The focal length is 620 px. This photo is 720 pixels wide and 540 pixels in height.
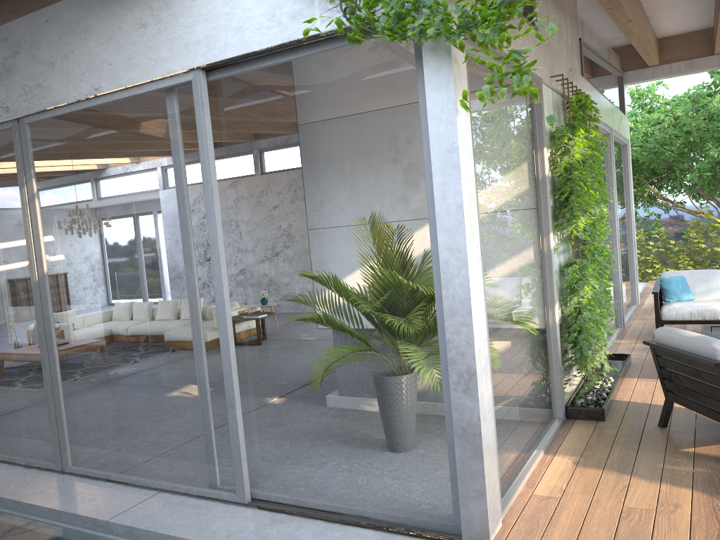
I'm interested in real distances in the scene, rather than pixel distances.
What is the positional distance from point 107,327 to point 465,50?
3.06 m

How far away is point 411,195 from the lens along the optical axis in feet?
10.8

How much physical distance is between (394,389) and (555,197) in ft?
7.51

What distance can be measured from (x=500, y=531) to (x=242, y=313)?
6.42 feet

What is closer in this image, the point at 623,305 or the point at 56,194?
the point at 56,194

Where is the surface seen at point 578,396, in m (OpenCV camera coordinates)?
(1.70, 0.98, 4.86)

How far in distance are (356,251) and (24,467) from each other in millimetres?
3573

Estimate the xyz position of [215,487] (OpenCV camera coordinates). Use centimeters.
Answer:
(-95, 143, 409)

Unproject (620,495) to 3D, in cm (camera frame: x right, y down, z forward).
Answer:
(149, 129, 357)

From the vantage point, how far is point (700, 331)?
7.70 metres

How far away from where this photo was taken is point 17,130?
4.69 m

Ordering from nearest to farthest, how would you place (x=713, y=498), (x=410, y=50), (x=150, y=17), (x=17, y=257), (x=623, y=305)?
(x=410, y=50) → (x=713, y=498) → (x=150, y=17) → (x=17, y=257) → (x=623, y=305)

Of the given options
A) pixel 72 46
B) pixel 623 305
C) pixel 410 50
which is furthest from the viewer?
pixel 623 305

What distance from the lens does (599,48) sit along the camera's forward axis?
25.6 feet

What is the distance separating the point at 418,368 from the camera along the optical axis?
337 cm

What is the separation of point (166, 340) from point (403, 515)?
74.9 inches

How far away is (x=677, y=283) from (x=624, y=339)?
0.94 m

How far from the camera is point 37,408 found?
494 cm

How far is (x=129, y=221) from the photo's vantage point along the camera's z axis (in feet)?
13.8

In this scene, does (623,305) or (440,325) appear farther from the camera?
(623,305)

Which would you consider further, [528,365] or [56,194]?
[56,194]

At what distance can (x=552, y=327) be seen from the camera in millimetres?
4838

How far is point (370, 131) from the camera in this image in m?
3.37
